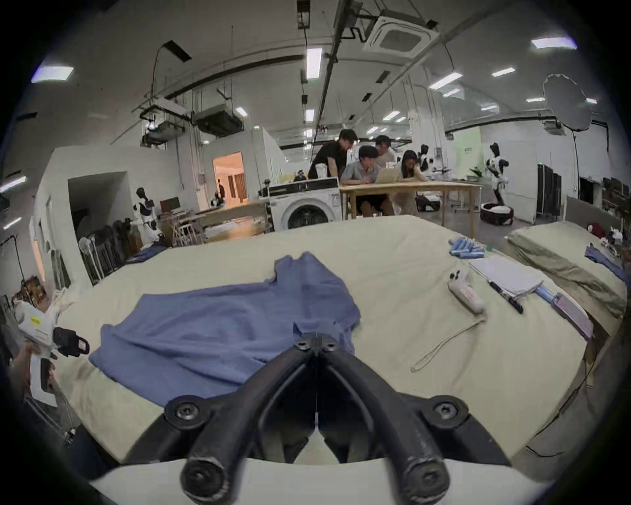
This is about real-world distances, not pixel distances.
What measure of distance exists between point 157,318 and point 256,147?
21.672ft

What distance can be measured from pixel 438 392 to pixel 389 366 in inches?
3.18

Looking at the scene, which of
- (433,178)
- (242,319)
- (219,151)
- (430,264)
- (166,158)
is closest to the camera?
(242,319)

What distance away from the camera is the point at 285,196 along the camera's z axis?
4.844ft

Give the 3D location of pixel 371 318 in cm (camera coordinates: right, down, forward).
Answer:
(10.3, 12.0, 32.0)

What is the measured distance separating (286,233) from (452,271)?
0.818 metres

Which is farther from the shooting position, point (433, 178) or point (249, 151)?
point (249, 151)

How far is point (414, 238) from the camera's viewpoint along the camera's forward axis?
680 millimetres

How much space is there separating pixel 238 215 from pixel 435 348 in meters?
1.735

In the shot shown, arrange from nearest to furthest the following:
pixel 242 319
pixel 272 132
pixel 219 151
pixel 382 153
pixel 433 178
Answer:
1. pixel 242 319
2. pixel 382 153
3. pixel 433 178
4. pixel 219 151
5. pixel 272 132

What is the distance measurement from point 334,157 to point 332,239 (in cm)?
168.5

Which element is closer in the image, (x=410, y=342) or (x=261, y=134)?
(x=410, y=342)

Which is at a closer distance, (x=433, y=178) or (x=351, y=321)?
(x=351, y=321)

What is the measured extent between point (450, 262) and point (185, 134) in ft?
24.076

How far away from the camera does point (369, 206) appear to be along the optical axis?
212.0 cm

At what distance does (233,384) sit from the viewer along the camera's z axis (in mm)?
205

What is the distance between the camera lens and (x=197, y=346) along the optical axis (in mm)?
273

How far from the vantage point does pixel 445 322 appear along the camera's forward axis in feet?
0.871

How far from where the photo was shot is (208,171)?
563.0cm

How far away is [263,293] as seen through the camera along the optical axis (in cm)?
42.3

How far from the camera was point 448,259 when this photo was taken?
476mm

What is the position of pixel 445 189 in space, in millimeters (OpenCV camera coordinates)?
(1311, -639, 1528)

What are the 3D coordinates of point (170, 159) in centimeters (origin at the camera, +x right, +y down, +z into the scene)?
(-484.5, -310.2, 447.7)
